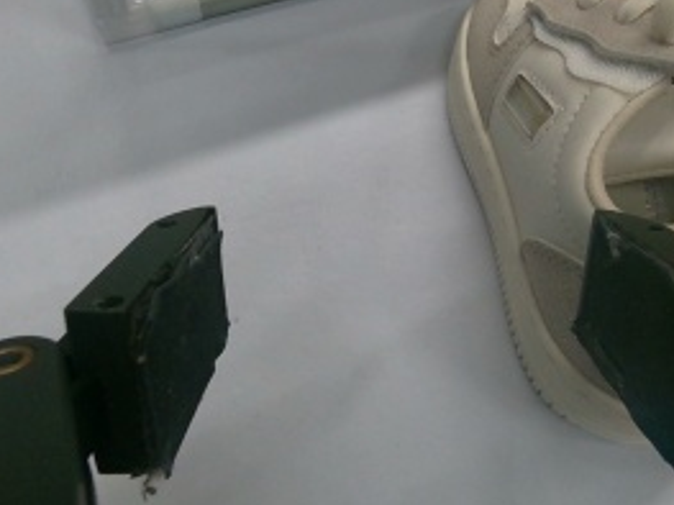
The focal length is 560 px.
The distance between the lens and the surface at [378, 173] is 180 mm.
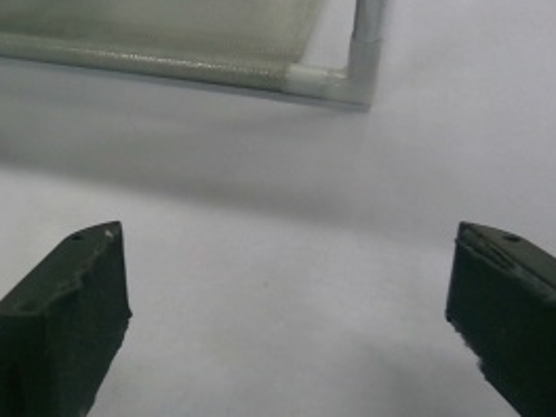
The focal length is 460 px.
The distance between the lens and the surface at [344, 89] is 181 mm.
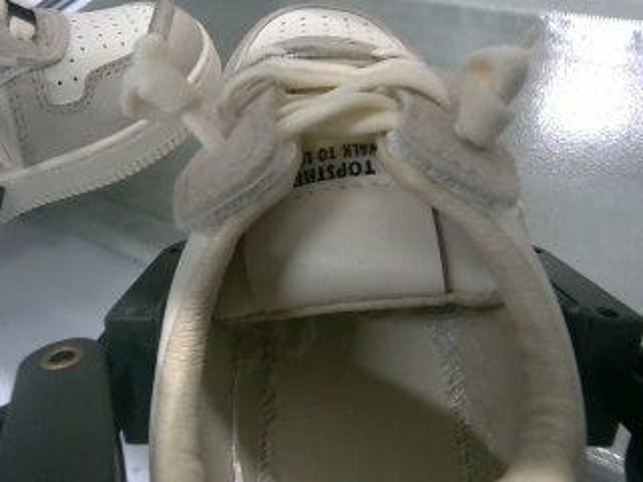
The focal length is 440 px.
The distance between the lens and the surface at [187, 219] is 68 mm.
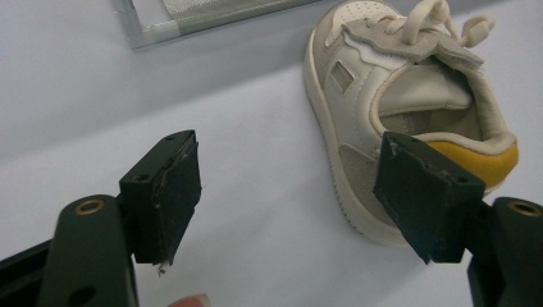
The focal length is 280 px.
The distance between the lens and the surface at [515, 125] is 192 mm.
